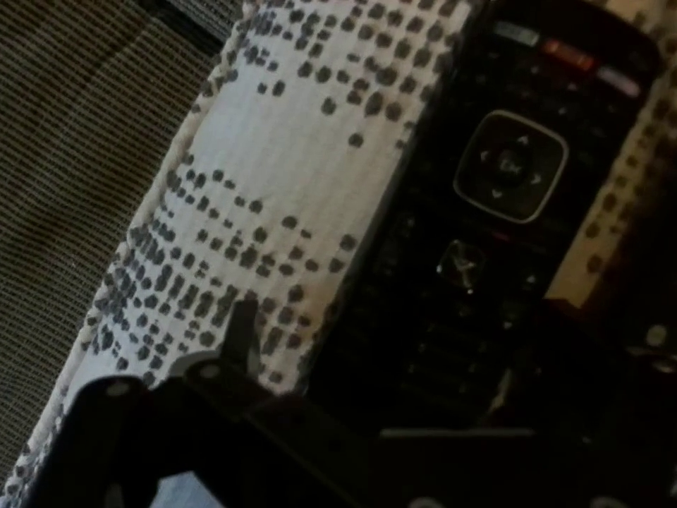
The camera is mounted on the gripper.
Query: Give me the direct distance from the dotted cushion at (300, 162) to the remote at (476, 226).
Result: Somewhere around 5.8 cm.
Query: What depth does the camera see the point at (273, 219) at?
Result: It's about 16.6 cm away.
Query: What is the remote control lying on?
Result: Pale fabric with dark spots.
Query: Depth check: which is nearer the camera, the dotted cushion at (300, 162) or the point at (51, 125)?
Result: The dotted cushion at (300, 162) is the nearer one.
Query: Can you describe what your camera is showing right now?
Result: A black remote control with a square navigation pad and a few coloured buttons near one end lies on pale fabric with dark spots. Brown woven fabric fills the left side, and dark gripper parts cover the bottom of the view. The picture is dim and somewhat blurry.
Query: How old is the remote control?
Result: I can't tell its age from the photo.
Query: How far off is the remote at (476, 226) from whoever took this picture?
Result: Looks like 14.7 cm.
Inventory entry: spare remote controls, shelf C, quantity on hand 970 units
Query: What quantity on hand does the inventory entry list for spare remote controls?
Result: The entry lists 970 units on hand.
